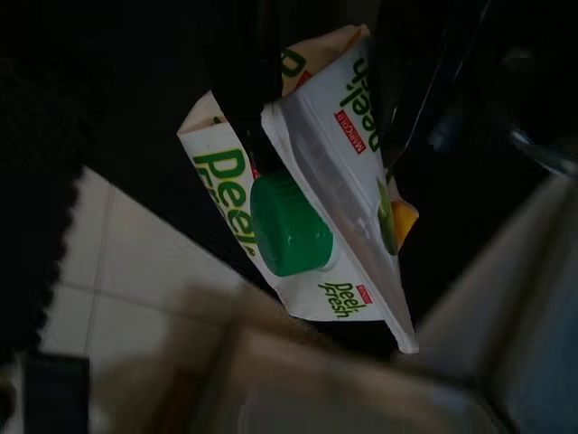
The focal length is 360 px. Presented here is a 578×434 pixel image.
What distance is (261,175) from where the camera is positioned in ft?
0.267

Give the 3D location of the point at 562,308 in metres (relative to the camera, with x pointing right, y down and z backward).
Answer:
(0.484, 0.150, -0.623)

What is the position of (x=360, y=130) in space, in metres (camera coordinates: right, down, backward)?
(0.016, -0.020, -0.077)

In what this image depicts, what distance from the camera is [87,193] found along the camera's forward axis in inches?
27.05

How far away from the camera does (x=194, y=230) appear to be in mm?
701

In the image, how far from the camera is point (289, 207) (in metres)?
0.077

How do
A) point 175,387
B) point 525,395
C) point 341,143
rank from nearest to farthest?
1. point 341,143
2. point 525,395
3. point 175,387

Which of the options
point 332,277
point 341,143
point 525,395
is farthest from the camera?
point 525,395

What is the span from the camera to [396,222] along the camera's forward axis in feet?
0.302

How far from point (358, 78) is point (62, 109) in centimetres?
68.1

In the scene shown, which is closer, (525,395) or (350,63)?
(350,63)

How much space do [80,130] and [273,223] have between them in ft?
2.276

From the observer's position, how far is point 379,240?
0.078 meters

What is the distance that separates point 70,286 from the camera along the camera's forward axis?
732mm

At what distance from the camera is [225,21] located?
60 mm

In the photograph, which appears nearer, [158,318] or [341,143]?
[341,143]

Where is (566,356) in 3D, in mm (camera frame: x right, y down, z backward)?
(475, 226, -602)

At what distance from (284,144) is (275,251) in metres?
0.029

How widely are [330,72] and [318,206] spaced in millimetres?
28

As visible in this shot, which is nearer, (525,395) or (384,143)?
(384,143)

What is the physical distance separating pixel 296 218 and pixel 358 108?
0.027 meters

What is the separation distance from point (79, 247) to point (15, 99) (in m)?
0.291

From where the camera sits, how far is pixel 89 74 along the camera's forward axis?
63.4 cm
